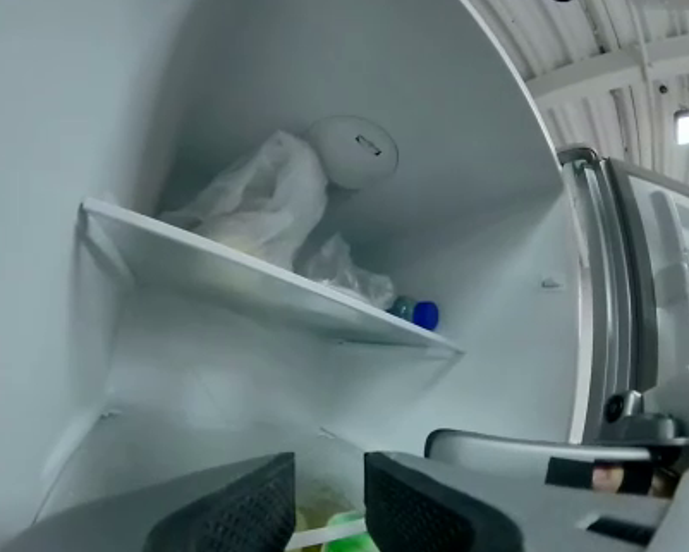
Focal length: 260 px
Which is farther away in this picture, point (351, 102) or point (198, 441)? Point (198, 441).
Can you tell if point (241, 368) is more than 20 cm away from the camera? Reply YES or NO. YES.
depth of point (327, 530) 16.0 cm.
